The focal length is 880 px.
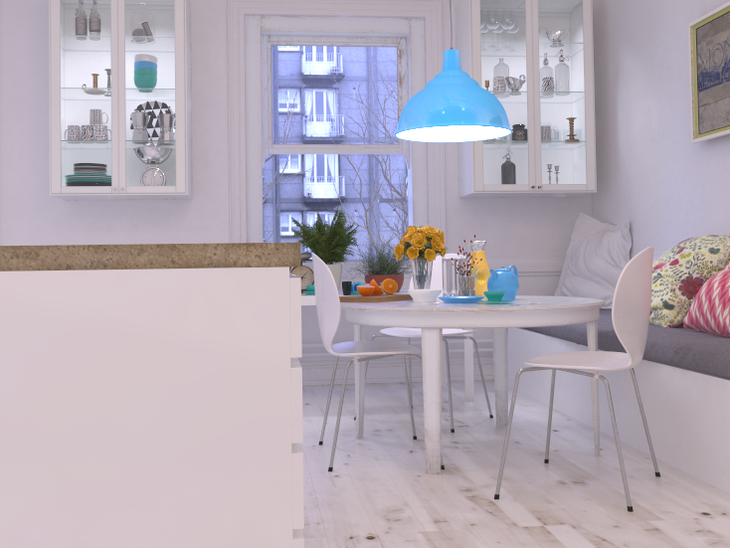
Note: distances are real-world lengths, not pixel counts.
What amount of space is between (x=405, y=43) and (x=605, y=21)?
135 centimetres

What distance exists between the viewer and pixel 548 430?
3496 millimetres

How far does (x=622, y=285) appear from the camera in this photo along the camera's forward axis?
2900mm

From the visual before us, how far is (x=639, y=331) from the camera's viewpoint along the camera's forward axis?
300 cm

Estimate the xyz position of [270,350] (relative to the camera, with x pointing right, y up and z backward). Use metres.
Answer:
(-0.17, -0.14, -1.62)

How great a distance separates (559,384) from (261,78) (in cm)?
288

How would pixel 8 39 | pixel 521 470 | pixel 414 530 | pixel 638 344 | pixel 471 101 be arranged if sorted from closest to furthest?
pixel 414 530
pixel 638 344
pixel 521 470
pixel 471 101
pixel 8 39

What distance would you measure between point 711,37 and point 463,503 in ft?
9.08

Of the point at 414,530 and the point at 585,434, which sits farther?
the point at 585,434

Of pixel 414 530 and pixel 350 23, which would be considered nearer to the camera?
pixel 414 530

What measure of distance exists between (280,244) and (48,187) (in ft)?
14.8

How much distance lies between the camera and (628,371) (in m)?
3.83

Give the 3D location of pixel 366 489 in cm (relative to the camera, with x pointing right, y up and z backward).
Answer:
(0, -76, -315)

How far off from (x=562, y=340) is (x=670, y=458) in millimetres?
1240

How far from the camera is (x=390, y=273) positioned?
521 cm

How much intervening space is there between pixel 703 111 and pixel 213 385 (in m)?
3.63

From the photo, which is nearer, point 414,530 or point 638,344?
point 414,530

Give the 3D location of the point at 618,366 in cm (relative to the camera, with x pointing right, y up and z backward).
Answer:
(89, -32, -313)

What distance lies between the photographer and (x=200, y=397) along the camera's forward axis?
1602 mm

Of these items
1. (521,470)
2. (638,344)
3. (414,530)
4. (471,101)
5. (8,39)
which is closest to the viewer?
(414,530)

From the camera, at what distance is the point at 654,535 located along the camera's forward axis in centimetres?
260

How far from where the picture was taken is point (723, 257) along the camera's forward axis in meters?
4.03

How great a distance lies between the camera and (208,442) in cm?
160
